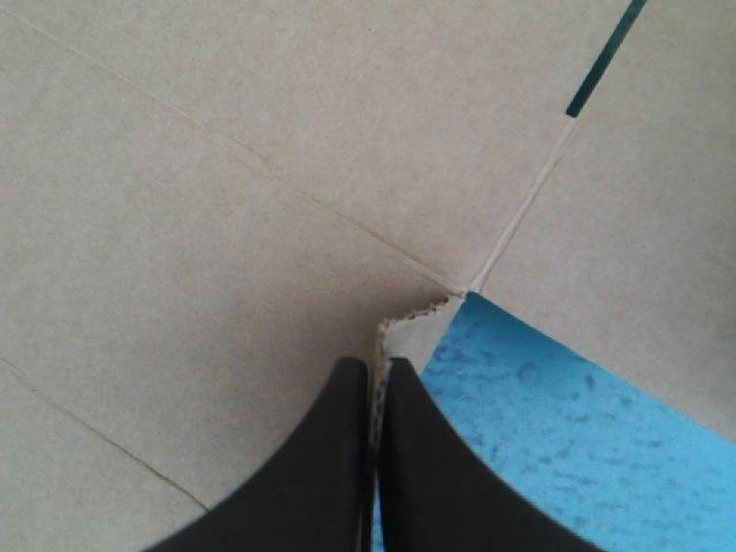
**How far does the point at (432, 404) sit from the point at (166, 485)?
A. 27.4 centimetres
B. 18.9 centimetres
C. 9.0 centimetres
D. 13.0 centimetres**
D

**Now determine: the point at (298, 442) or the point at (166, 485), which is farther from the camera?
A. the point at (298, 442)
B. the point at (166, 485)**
B

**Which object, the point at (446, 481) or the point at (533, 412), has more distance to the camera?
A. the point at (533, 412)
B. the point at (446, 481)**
A

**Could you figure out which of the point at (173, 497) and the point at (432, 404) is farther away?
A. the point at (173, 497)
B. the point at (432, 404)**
A

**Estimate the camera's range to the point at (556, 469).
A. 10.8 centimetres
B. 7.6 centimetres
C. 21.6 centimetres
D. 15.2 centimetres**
C

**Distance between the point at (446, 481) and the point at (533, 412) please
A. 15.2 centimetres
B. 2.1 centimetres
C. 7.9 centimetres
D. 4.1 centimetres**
A

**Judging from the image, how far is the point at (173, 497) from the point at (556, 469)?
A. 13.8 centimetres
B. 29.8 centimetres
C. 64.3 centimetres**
A

